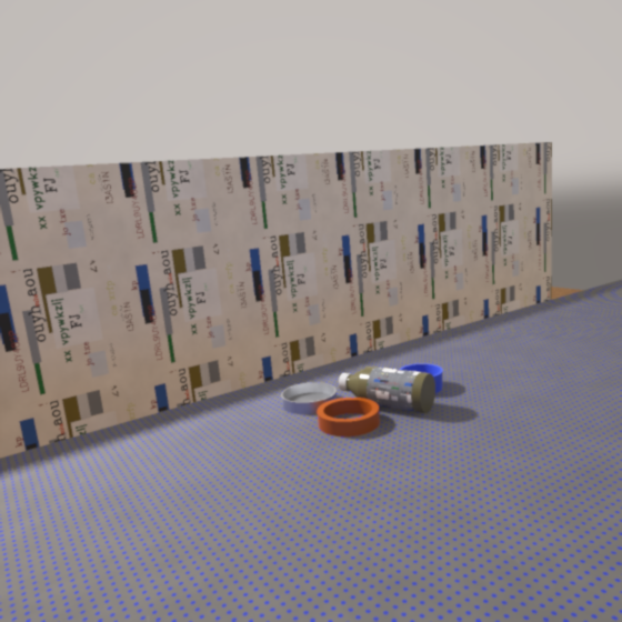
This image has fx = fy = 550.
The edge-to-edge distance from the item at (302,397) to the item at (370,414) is 2 cm.
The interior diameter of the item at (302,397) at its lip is 9 cm.
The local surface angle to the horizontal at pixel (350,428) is 90°.
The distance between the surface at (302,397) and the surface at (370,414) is 19 cm.
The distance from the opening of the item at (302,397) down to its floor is 2 cm.
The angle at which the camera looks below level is 12°.
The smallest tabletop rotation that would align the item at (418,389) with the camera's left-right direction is 33°.
